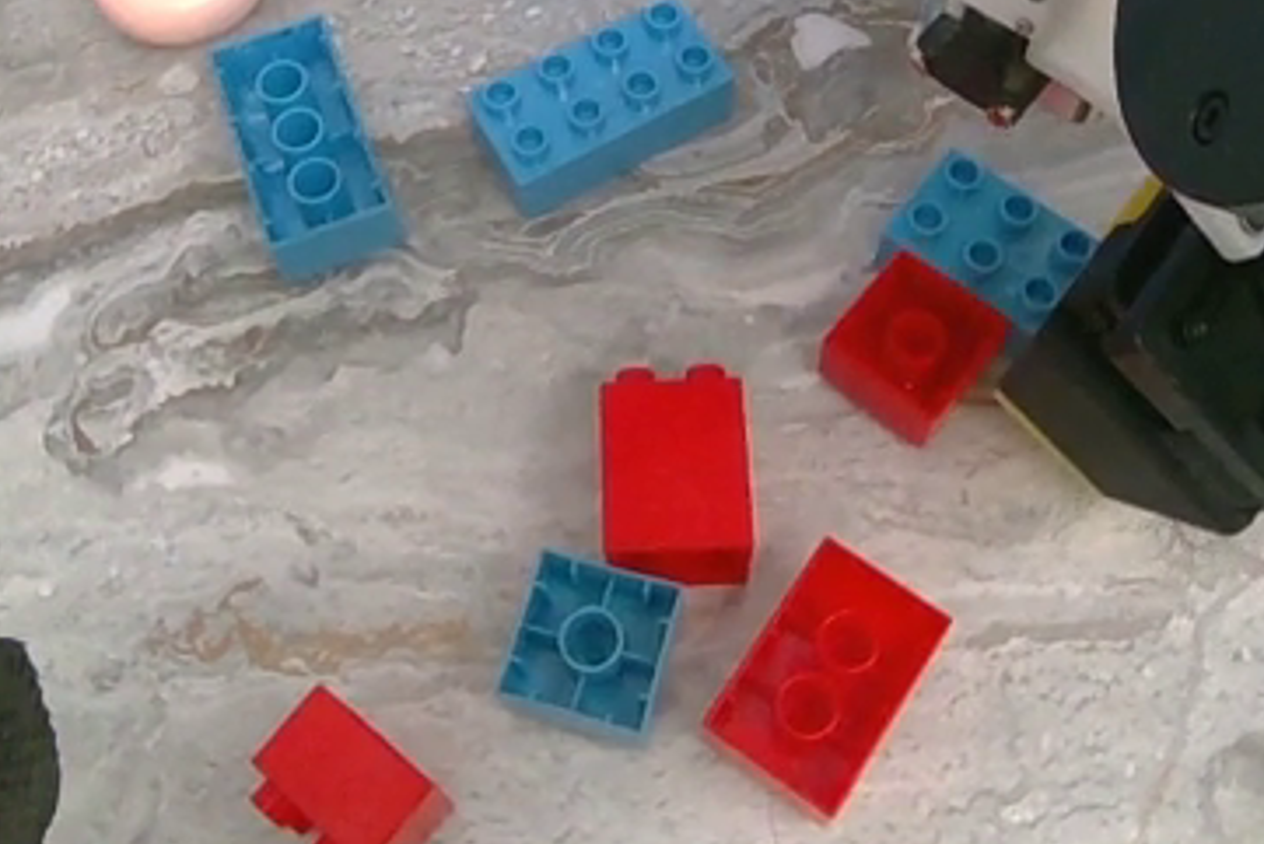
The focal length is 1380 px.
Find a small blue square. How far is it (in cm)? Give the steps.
Position in the image: (593, 642)
Endpoints: (569, 723), (612, 568)
Span in pixels = √((612 − 569)² + (723 − 568)²) = 161 px
Physical span ≈ 3.2 cm
Depth = focal length × physical span / span in pixels = 1380 × 3.2 / 161 = 27.4 cm
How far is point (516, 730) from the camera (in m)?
0.298
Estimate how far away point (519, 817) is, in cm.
28.9
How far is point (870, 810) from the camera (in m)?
0.290
